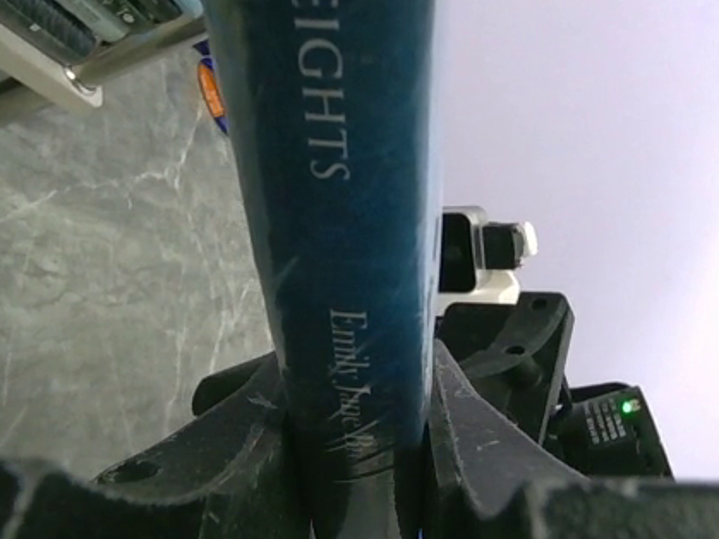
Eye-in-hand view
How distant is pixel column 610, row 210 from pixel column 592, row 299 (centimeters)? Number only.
10.2
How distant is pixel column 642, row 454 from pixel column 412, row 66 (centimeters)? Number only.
30.4
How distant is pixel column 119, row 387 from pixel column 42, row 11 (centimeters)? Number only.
23.5
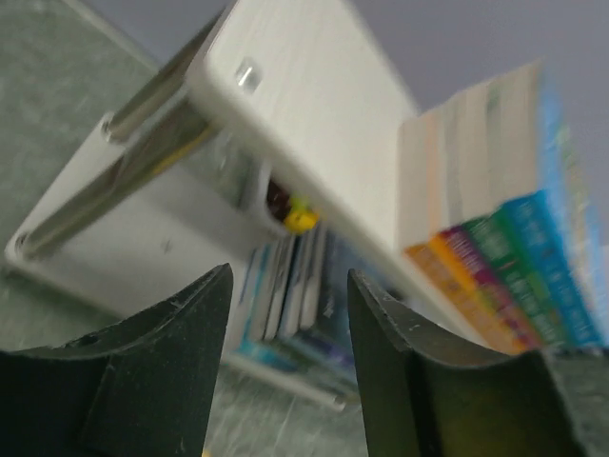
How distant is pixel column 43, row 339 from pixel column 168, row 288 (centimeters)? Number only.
12.7
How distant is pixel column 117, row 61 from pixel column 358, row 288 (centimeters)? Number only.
55.8
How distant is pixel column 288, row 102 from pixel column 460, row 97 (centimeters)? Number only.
16.7
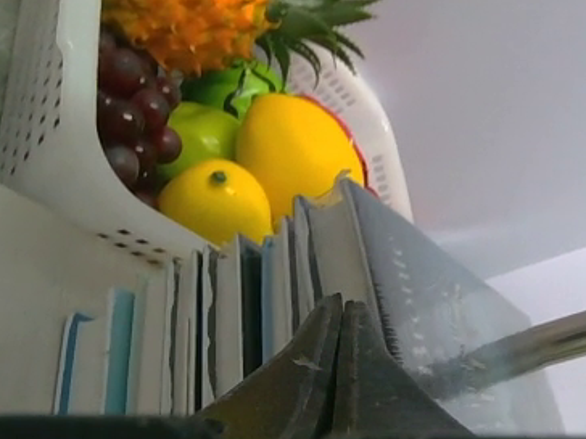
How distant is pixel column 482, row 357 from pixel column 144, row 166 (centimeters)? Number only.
18.9
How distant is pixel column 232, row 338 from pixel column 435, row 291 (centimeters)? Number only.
6.9
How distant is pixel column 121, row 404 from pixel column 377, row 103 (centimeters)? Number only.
41.4
